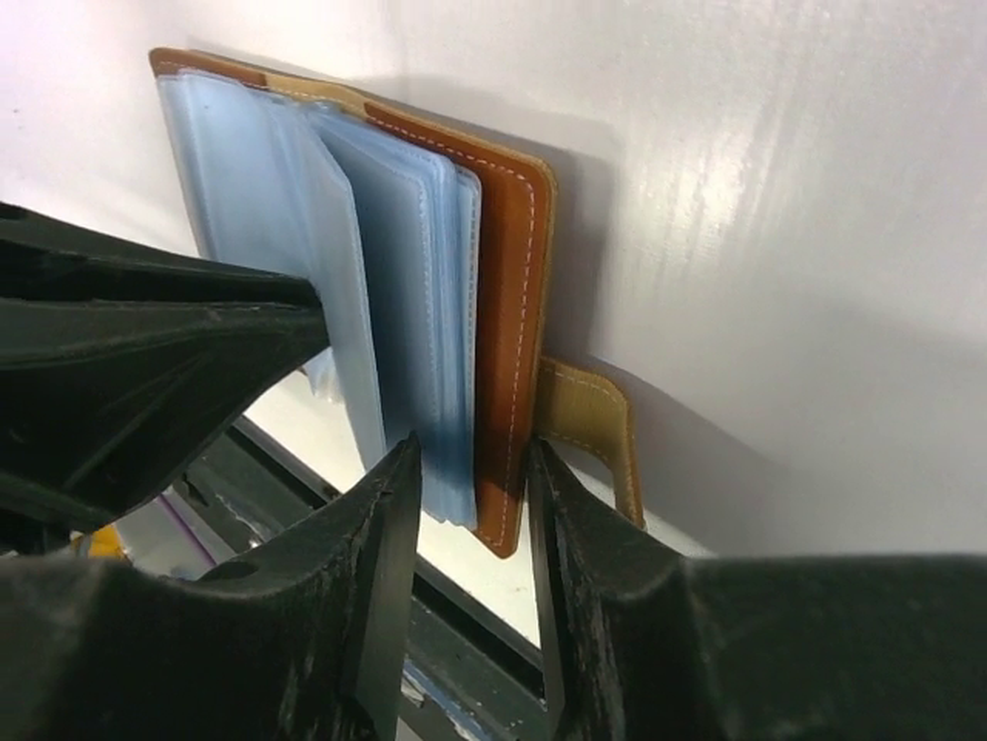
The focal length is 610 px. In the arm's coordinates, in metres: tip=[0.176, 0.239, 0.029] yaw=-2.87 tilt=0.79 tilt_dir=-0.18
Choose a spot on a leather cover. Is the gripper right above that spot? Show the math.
Leather cover: at (583, 409)
Going straight down, the gripper lands at: (477, 451)
Error right in the picture: about 0.024 m
Error up in the picture: about 0.018 m
Picture right, in the arm's axes = (cos(yaw), sin(yaw)) = (cos(-2.87), sin(-2.87)) = (-0.963, -0.268)
Picture up, in the arm's axes = (-sin(yaw), cos(yaw)) = (0.268, -0.963)
Move = error right * picture right + error up * picture up = 0.024 * (-0.963, -0.268) + 0.018 * (0.268, -0.963) = (-0.018, -0.024) m
New position = tip + move = (0.176, 0.239) + (-0.018, -0.024) = (0.158, 0.215) m
Distance to move = sqrt((-0.018)^2 + (-0.024)^2) = 0.030 m
Lined up (within 0.02 m)? 0.030 >= 0.02, so no
